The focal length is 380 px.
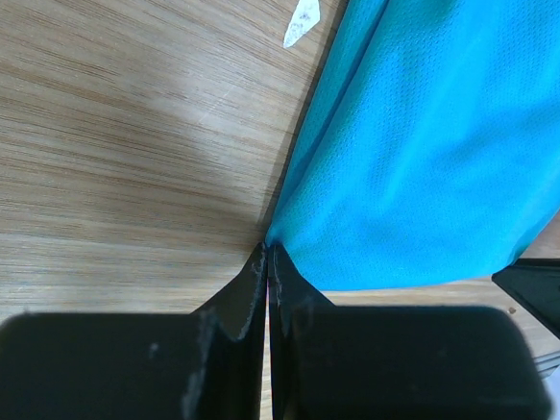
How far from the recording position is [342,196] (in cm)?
14.5

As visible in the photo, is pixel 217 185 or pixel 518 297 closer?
pixel 217 185

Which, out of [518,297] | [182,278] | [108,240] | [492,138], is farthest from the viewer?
[518,297]

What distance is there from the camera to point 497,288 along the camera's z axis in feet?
1.008

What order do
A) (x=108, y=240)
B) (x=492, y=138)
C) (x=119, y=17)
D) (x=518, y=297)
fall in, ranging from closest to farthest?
(x=119, y=17)
(x=108, y=240)
(x=492, y=138)
(x=518, y=297)

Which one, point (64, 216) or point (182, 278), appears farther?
point (182, 278)

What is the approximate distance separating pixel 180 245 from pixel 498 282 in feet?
0.714

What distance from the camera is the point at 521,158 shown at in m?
0.185

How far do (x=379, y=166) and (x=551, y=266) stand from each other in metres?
0.172

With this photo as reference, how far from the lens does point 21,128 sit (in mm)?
89

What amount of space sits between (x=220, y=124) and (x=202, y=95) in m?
0.011

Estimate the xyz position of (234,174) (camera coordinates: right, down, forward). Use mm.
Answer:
(-15, -12, 127)

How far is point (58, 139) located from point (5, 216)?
26 millimetres

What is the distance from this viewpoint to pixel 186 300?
0.481 feet

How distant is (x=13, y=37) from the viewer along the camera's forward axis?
0.080 meters

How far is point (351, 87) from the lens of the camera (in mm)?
126

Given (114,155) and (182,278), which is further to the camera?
(182,278)

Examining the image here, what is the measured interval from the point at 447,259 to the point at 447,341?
18.4 cm

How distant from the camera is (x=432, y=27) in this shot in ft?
0.396

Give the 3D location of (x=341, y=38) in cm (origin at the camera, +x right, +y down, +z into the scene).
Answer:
(1.9, -5.4, 11.7)

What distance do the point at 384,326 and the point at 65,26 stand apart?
9.2 cm

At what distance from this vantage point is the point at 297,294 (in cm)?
9.4

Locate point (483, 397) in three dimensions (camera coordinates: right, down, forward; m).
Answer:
(0.016, 0.015, 0.030)
